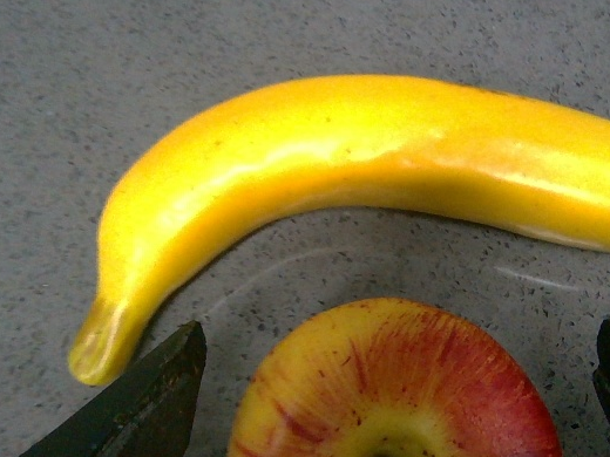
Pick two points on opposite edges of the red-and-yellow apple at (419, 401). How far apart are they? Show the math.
Physical size ≈ 5.5 cm
Edge pixels: (242, 401), (542, 401)
Size in the image = 542 - 242 = 300 px
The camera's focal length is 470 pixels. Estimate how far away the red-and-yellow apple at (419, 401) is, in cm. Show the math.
Depth = focal length × physical size / size in the image = 470 × 5.5 / 300 = 8.6 cm
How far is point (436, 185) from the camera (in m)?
0.136
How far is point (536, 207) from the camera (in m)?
0.133
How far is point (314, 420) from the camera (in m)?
0.078
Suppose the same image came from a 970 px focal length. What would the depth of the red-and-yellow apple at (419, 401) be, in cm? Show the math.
Depth = focal length × physical size / size in the image = 970 × 5.5 / 300 = 17.8 cm
